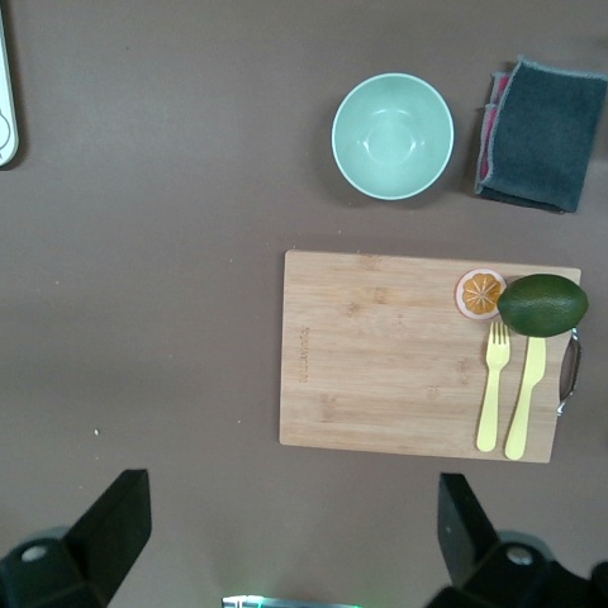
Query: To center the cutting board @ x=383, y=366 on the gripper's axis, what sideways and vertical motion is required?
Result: 7.5 centimetres to the right and 5.8 centimetres down
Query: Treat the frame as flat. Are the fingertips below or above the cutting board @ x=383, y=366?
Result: below
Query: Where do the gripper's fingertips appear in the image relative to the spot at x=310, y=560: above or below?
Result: above
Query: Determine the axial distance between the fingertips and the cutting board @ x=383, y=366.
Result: about 40.5 centimetres
